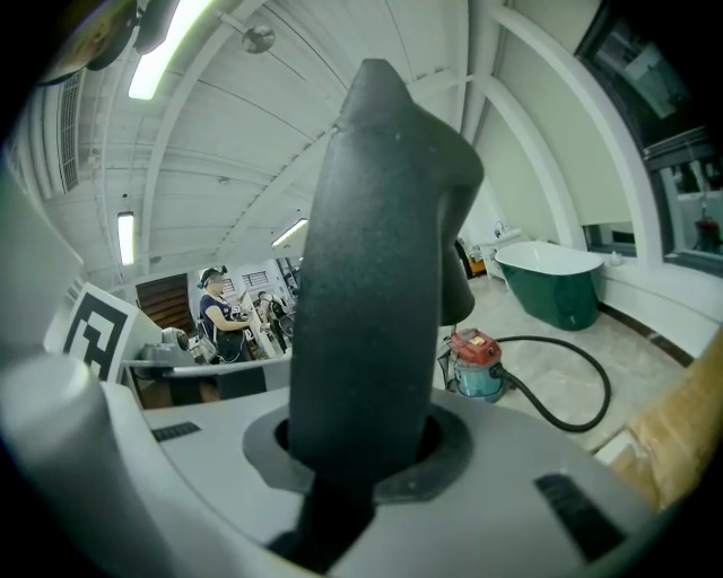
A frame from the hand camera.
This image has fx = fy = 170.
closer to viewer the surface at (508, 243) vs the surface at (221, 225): the surface at (508, 243)
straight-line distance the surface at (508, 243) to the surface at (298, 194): 3.60 meters
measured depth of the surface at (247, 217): 2.60 meters
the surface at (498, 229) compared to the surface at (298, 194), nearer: the surface at (498, 229)
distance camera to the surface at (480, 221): 3.24 meters
